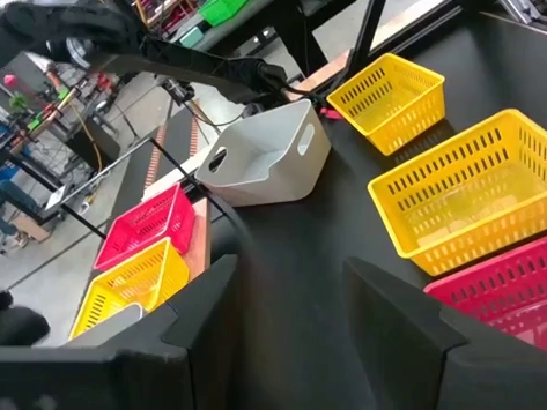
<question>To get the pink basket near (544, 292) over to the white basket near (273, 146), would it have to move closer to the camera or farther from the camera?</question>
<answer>farther</answer>
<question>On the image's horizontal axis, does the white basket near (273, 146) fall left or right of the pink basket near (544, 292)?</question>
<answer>left</answer>
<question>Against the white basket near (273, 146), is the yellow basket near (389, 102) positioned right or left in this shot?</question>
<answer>right</answer>
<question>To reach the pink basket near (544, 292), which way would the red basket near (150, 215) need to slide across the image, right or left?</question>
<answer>right</answer>
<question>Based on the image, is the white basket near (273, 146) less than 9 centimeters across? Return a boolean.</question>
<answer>false</answer>
